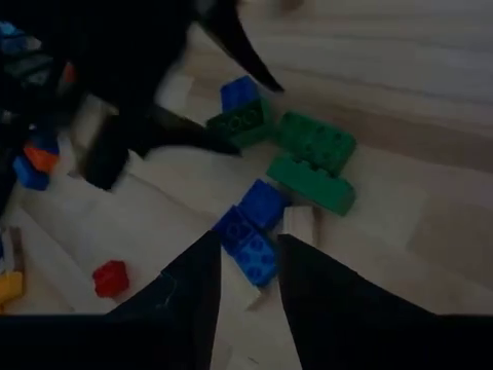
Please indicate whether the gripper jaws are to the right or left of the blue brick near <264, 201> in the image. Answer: left
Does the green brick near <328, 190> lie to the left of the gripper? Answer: no
